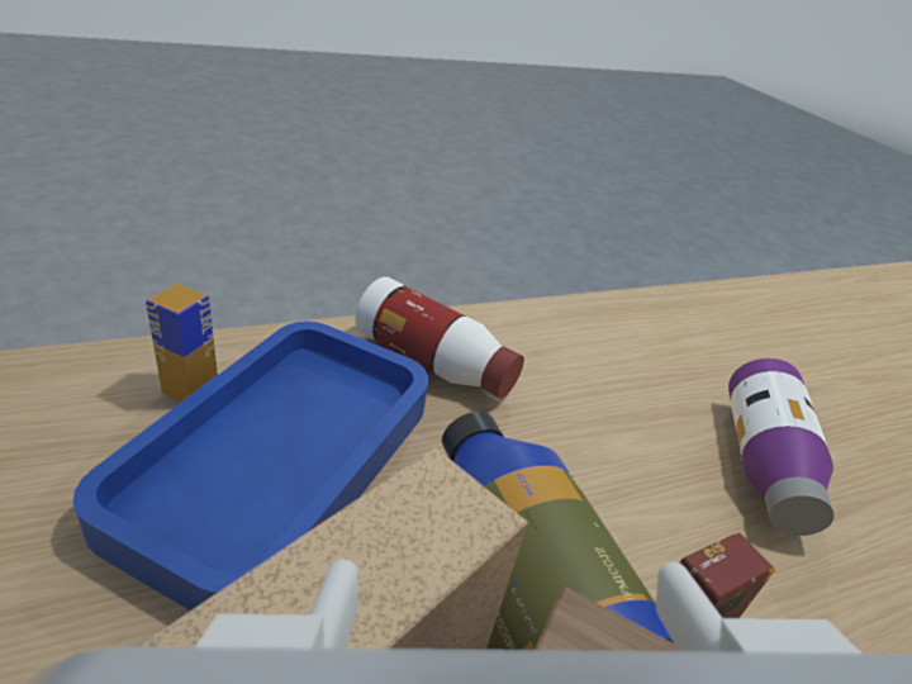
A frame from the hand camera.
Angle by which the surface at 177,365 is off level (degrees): 90
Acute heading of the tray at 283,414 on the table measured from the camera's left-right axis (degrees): 65
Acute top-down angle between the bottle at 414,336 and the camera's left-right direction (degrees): 34
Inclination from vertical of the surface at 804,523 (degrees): 0
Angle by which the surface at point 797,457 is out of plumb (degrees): 62
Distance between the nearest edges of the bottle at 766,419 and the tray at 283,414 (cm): 18.6
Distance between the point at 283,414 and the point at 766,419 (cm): 27.4
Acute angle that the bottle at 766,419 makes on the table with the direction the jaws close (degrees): 77
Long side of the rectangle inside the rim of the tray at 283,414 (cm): 15.9
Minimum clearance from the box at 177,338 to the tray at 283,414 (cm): 1.2
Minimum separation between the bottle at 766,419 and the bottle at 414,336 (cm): 13.5
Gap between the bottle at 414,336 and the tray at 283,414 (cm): 1.1
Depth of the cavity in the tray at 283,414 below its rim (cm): 1.5
